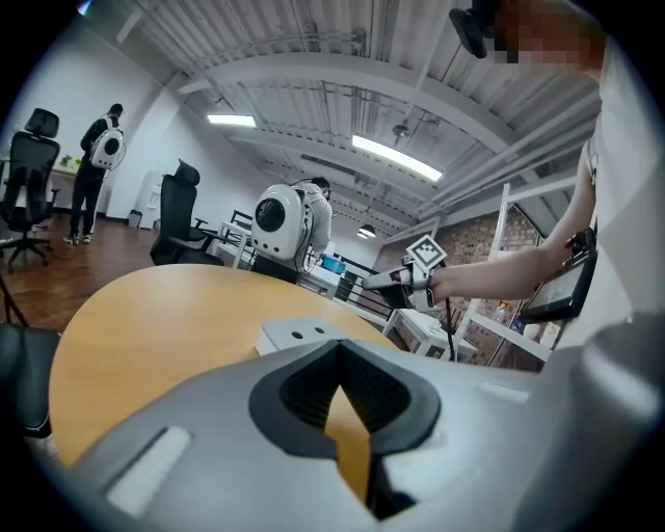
Of point (278, 244) and point (435, 289), the lower depth value goes to point (435, 289).
Seen from the camera, point (439, 292) lies at a depth of 275 mm.
The camera is separated from point (244, 344) by 333 mm.
distance from point (278, 244) to point (244, 344) is roughly 608 mm
The distance between the camera and point (236, 171) comes out to 4404 mm.
The z-distance from the camera to point (191, 310) is 329 mm.
The distance between the camera and point (288, 265) comes out to 1083 mm.
